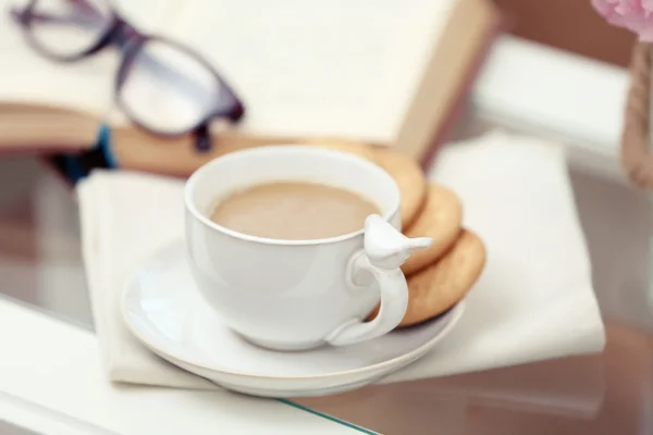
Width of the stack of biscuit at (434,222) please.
7.3 cm
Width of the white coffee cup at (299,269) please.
9.3 cm
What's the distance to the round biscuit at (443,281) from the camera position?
53.4 cm
